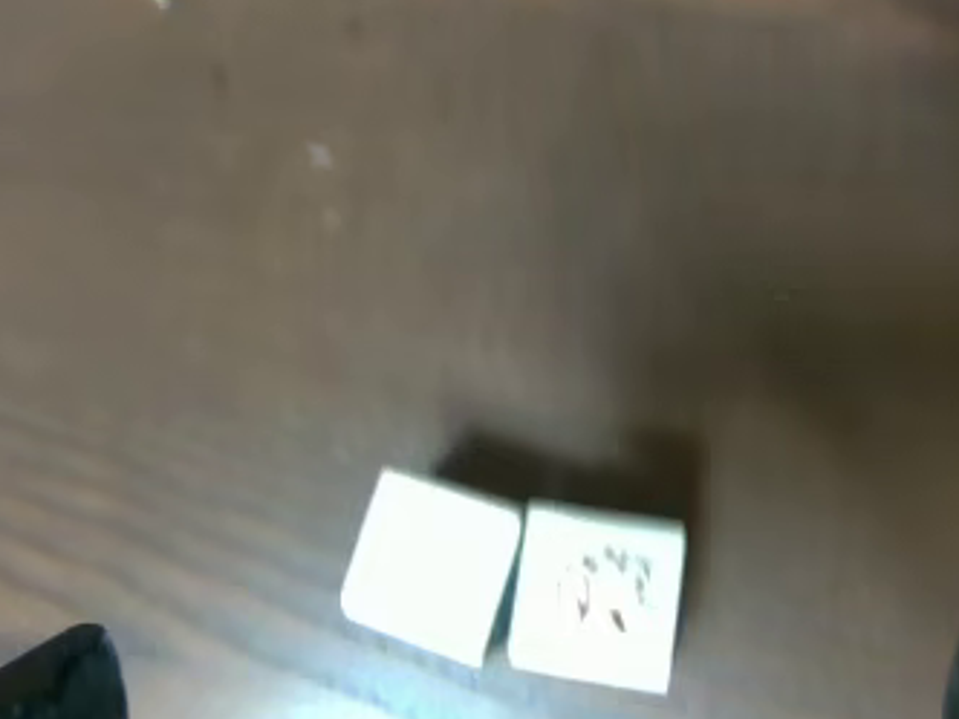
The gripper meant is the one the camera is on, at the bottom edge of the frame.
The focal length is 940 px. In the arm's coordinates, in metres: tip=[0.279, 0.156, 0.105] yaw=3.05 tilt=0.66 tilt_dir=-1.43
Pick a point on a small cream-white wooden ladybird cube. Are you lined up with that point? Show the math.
Small cream-white wooden ladybird cube: at (593, 636)
Where the gripper would land, going straight down: (597, 641)
Error right in the picture ≈ 0.000 m
Error up in the picture ≈ 0.001 m
Picture right, in the arm's axes = (cos(yaw), sin(yaw)) = (cos(3.05), sin(3.05)) = (-0.996, 0.091)
Picture up, in the arm's axes = (-sin(yaw), cos(yaw)) = (-0.091, -0.996)
Move = error right · picture right + error up · picture up = 0.000 · (-0.996, 0.091) + 0.001 · (-0.091, -0.996) = (0.000, -0.001) m
Goal = tip + move = (0.279, 0.156) + (0.000, -0.001) = (0.279, 0.155) m
Distance to move = √(0.000² + (-0.001)²) = 0.001 m
Lined up (within 0.02 m)? 0.001 < 0.02, so yes
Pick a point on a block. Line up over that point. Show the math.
Block: at (440, 535)
Where the gripper would land, going straight down: (597, 641)
Error right in the picture ≈ -0.030 m
Error up in the picture ≈ 0.019 m
Picture right, in the arm's axes = (cos(yaw), sin(yaw)) = (cos(3.05), sin(3.05)) = (-0.996, 0.091)
Picture up, in the arm's axes = (-sin(yaw), cos(yaw)) = (-0.091, -0.996)
Move = error right · picture right + error up · picture up = -0.030 · (-0.996, 0.091) + 0.019 · (-0.091, -0.996) = (0.028, -0.022) m
Goal = tip + move = (0.279, 0.156) + (0.028, -0.022) = (0.307, 0.134) m
Distance to move = √(0.028² + (-0.022)²) = 0.036 m
Already lined up (within 0.02 m)? 0.036 ≥ 0.02, so no
